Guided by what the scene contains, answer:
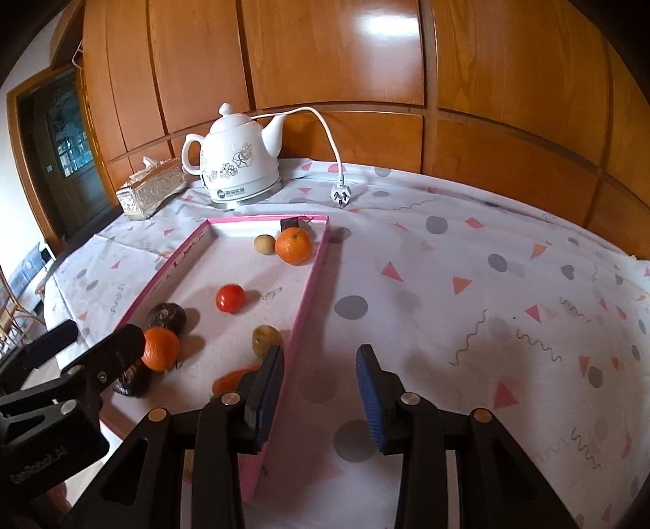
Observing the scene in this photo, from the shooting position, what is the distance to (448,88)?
28.0 centimetres

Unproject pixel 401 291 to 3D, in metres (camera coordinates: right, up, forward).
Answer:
(0.081, -0.007, 0.241)

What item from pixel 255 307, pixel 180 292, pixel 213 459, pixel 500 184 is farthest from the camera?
pixel 500 184

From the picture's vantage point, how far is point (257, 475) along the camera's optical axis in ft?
0.407

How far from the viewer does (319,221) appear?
0.298 metres

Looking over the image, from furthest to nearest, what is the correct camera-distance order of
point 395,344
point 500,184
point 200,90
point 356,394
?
1. point 200,90
2. point 500,184
3. point 395,344
4. point 356,394

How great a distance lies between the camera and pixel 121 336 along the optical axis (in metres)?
0.091

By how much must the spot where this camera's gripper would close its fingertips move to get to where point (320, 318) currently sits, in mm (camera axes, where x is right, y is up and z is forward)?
(-1, 6, 92)

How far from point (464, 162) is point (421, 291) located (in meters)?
0.303

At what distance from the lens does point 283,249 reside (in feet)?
0.856

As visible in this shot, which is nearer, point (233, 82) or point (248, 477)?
point (248, 477)

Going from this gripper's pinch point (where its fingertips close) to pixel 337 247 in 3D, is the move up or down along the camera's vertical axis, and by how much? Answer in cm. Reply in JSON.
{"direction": "up", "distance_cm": 8.0}

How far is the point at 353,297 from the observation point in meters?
0.237

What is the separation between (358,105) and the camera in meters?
0.376

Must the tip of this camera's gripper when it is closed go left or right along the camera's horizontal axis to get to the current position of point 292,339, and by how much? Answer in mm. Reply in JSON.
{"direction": "left", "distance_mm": 21}

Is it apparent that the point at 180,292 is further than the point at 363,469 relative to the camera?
Yes

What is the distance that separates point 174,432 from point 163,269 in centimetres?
25.3

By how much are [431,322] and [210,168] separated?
413mm

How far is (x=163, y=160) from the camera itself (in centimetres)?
66.9

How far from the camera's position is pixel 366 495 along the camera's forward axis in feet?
0.373

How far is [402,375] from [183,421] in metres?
0.158

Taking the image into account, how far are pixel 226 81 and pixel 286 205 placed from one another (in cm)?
40.2

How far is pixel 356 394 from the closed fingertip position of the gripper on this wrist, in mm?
64

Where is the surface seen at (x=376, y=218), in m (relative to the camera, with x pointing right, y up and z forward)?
(0.078, 0.090, 0.330)

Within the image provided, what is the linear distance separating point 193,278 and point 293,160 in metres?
0.342

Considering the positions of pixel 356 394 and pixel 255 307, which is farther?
pixel 255 307

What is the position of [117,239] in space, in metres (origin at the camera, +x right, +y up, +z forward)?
(-0.468, 0.104, 0.433)
